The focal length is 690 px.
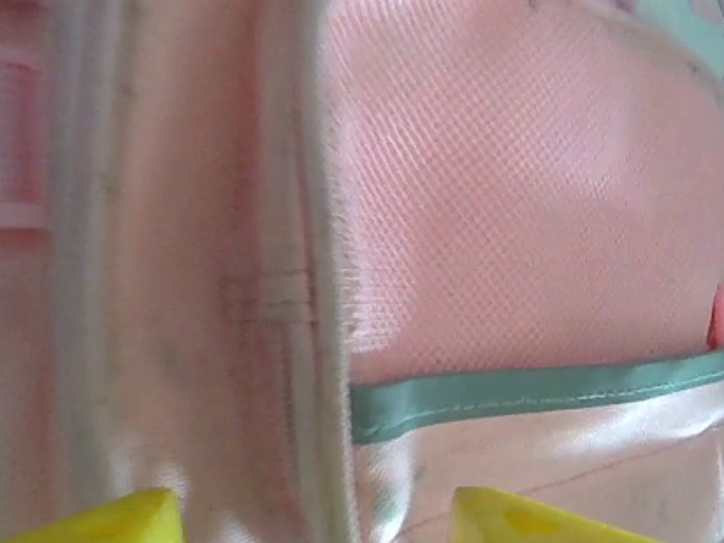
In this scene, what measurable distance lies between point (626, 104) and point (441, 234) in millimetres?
85

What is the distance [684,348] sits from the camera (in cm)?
21.2

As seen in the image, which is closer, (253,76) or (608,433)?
(253,76)

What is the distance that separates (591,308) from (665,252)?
45 mm

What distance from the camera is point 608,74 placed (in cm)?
18.3

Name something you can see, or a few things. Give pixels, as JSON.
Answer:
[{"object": "mesh pocket", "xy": [533, 199]}]

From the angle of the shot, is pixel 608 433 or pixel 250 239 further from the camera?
pixel 608 433

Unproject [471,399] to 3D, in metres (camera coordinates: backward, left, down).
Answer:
(-0.142, -0.022, 0.026)

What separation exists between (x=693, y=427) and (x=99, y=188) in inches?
7.23

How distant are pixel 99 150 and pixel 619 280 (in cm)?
13.6

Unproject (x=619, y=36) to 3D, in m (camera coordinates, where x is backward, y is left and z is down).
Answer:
(-0.188, -0.068, -0.062)

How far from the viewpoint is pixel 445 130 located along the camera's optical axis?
0.458 ft

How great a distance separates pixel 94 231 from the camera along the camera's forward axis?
0.366 ft

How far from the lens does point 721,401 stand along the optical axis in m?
0.224

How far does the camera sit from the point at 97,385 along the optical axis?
11.2cm

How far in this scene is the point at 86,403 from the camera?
11.1cm

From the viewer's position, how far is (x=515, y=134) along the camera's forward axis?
0.155 m

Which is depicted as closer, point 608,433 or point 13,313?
point 13,313
